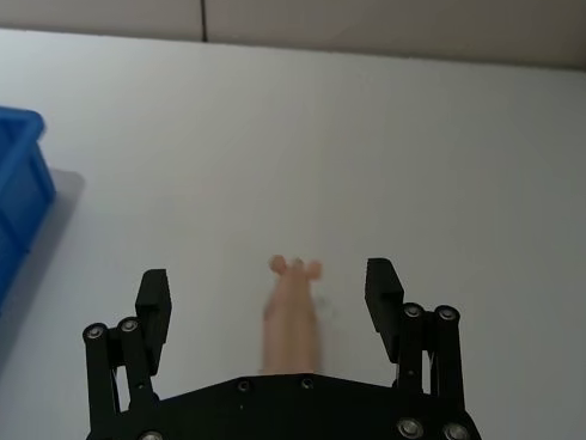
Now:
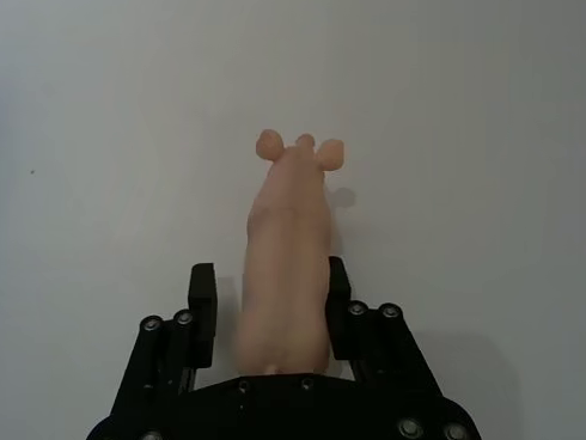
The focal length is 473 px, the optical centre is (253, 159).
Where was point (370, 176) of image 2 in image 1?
[341, 289]
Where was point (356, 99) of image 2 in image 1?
[335, 238]
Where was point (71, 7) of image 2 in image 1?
[148, 161]
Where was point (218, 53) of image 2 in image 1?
[245, 200]
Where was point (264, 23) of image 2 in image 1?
[277, 183]
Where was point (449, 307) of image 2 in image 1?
[388, 378]
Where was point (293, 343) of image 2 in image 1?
[287, 366]
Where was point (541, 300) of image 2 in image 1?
hidden
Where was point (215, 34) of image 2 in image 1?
[244, 187]
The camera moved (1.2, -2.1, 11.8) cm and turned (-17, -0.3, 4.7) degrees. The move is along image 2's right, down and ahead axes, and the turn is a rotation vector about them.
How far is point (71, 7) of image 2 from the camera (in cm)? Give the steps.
Match in image 1: (148, 161)
Lens distortion: small
Corrected for the turn = (148, 161) rotated by (17, 0.3, -4.7) degrees = (141, 26)
Parallax in x = 141 − 71 = 70 px
Pixels from centre = 141 − 253 = -112 px
Depth = (focal length × move right − pixels from centre × move ahead) / parallax = (473 × 1.2 − (-112) × 11.8) / 70 = (567.6 − (-1321.6)) / 70 = 1889.2 / 70 = 27.0 cm
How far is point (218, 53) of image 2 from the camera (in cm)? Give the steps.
Match in image 1: (245, 200)
Lens distortion: small
Corrected for the turn = (245, 200) rotated by (17, 0.3, -4.7) degrees = (245, 59)
Parallax in x = 245 − 218 = 27 px
Pixels from centre = 245 − 253 = -8 px
Depth = (focal length × move right − pixels from centre × move ahead) / parallax = (473 × 1.2 − (-8) × 11.8) / 27 = (567.6 − (-94.4)) / 27 = 662 / 27 = 24.5 cm
